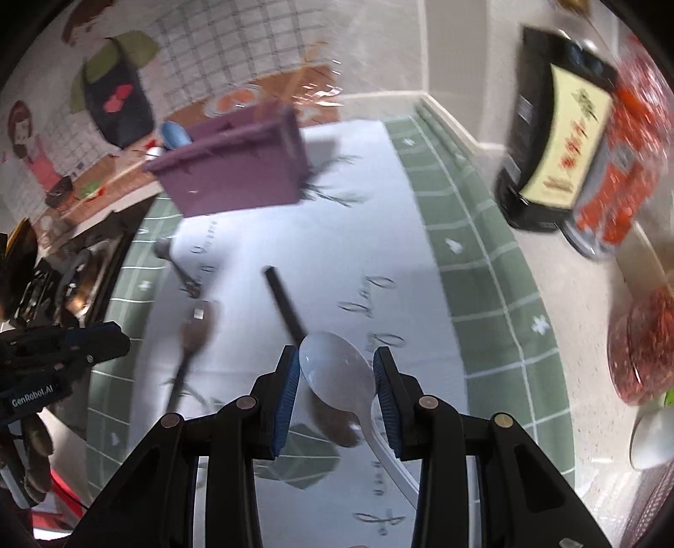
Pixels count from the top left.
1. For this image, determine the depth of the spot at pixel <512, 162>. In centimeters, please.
The spot at pixel <512, 162> sits about 18.7 centimetres away.
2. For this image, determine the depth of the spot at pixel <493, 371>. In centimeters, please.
The spot at pixel <493, 371> sits about 15.3 centimetres away.
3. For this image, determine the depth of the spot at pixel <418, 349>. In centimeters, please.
The spot at pixel <418, 349> sits about 17.6 centimetres away.
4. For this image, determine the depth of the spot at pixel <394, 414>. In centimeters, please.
The spot at pixel <394, 414> sits about 8.0 centimetres away.
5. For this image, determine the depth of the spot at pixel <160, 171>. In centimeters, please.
The spot at pixel <160, 171> sits about 23.6 centimetres away.
